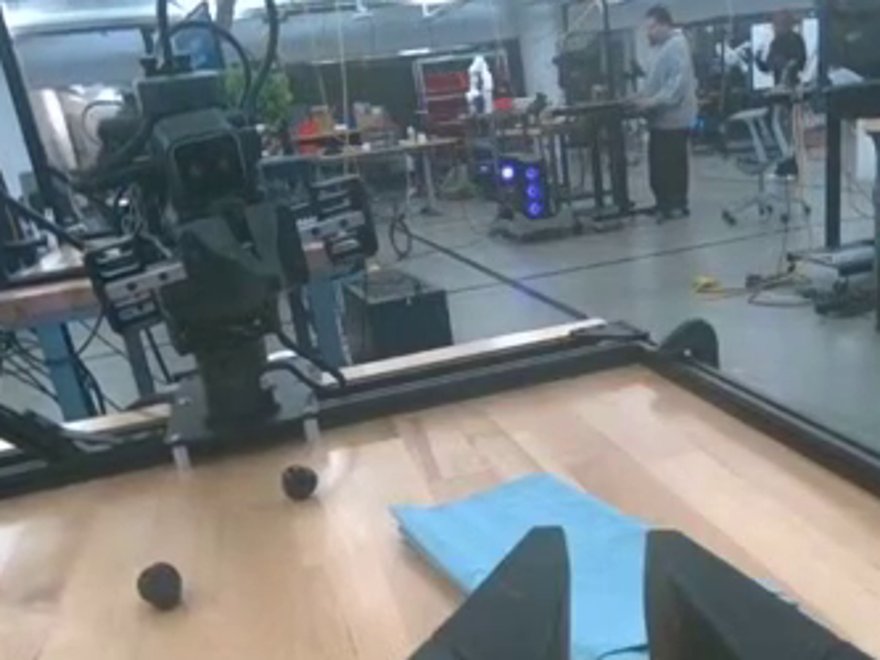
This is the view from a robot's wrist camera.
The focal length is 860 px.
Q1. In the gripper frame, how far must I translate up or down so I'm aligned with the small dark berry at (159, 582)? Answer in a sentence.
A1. I'd say 7.4 inches down.

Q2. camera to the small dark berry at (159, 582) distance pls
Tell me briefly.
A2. 18.8 inches from the camera.

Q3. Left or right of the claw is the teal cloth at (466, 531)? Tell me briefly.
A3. Left, no doubt.

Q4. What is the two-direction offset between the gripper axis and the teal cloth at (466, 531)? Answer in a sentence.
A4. It's 1.9 inches left and 6.9 inches down in the gripper's frame.

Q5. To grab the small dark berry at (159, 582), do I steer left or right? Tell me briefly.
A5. Left, as far as I can tell.

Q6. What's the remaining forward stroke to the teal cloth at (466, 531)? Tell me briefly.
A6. 14.1 inches ahead.

